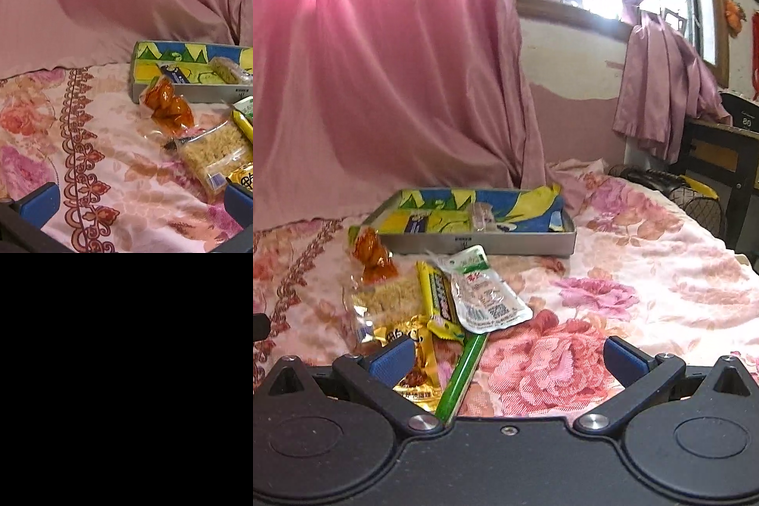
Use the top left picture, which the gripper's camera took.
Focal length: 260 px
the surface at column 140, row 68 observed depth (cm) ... 53.3
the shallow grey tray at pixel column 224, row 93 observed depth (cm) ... 39.4
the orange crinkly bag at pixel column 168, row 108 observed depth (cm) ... 36.2
